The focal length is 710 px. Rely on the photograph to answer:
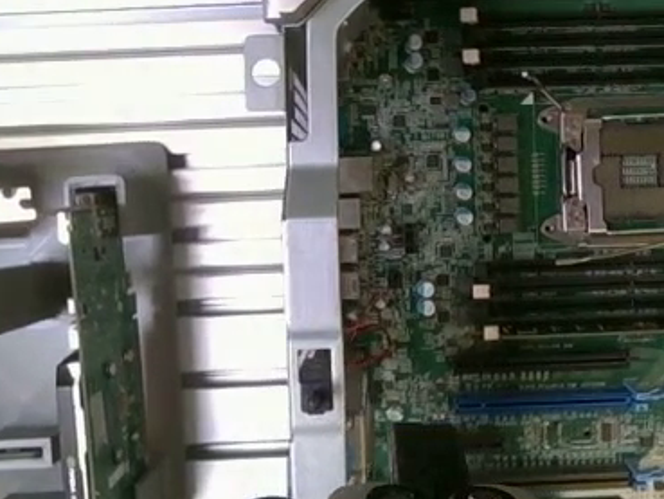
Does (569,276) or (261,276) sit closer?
(569,276)

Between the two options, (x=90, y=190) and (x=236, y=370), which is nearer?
(x=90, y=190)

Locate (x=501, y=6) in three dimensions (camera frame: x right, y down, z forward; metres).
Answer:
(0.085, -0.122, 0.349)

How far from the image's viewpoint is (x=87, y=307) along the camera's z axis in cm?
31.4

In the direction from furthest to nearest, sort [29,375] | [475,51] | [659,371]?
[29,375] → [659,371] → [475,51]

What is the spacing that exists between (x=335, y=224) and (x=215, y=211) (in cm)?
18.7

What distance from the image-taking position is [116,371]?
342 millimetres

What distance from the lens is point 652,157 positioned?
351mm

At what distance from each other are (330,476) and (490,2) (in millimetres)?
246

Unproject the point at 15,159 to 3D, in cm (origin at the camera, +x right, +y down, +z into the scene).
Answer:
(-16.8, -4.8, 38.6)

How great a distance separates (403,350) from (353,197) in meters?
0.085

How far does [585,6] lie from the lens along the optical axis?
13.75 inches

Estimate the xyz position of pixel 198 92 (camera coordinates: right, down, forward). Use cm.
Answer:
(-7.1, -8.4, 38.5)

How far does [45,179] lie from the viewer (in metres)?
0.384

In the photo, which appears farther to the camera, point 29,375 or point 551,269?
point 29,375

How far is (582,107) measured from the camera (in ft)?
1.152

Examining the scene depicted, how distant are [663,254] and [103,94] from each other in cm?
30.6

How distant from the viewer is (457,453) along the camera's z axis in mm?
146

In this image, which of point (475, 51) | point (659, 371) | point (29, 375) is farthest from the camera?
point (29, 375)

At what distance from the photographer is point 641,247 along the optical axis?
1.151 ft

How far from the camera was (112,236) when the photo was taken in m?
0.347

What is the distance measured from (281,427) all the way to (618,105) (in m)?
0.245

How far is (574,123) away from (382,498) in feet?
0.914
